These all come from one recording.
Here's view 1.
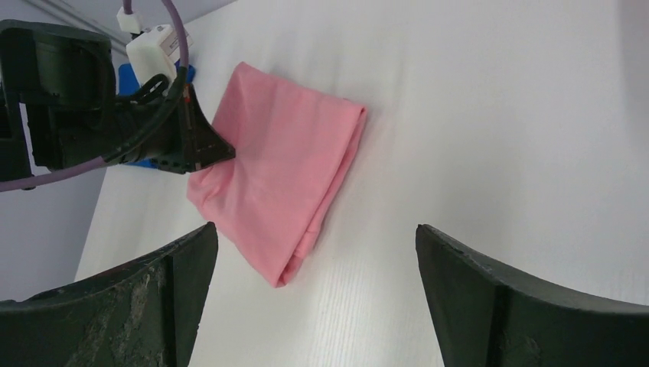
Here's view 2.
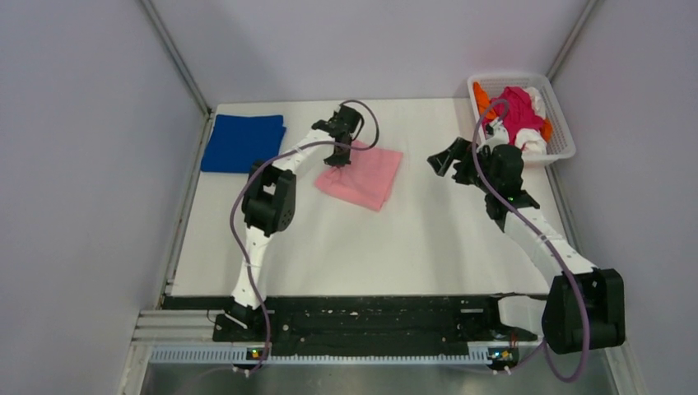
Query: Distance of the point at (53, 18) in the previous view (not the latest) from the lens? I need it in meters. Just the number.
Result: 0.694
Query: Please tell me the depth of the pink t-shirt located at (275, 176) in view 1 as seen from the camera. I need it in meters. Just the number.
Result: 0.409
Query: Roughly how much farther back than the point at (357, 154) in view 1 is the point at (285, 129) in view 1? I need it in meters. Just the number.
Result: 0.065
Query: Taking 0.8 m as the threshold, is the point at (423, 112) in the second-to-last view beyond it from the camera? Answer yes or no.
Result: no
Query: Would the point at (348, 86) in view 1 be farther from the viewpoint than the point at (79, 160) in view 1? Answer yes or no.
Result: yes
